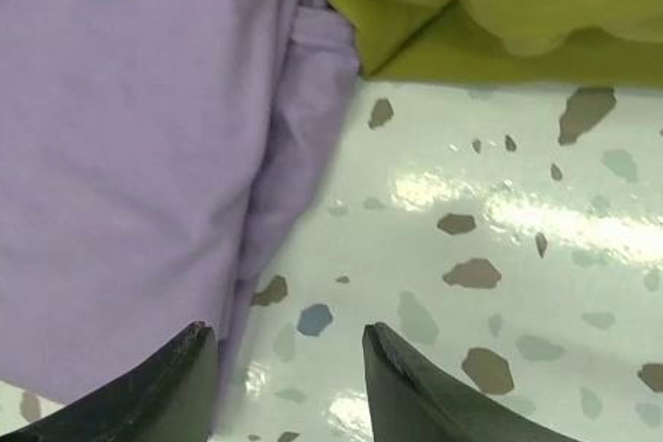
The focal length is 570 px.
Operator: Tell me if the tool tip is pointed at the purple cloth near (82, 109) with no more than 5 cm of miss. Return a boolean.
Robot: False
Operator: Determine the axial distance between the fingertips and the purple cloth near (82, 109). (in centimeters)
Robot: 12.6
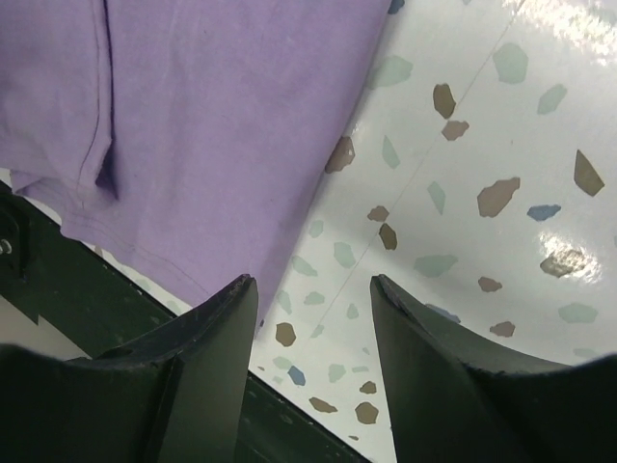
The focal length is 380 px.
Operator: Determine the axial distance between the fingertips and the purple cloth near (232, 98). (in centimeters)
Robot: 9.6
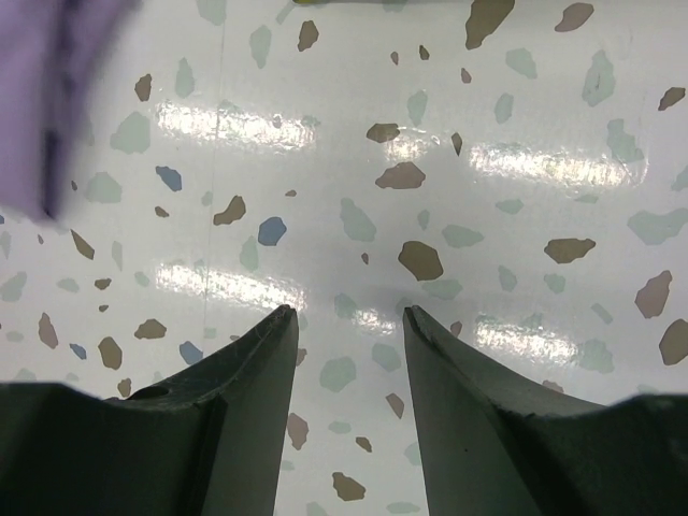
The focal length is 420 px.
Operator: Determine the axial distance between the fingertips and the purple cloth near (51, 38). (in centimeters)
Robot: 13.0
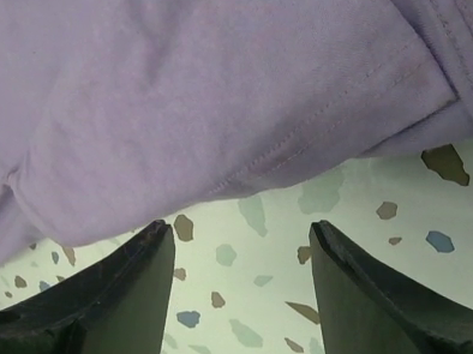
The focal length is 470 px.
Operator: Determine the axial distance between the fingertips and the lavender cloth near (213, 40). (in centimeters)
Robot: 5.7
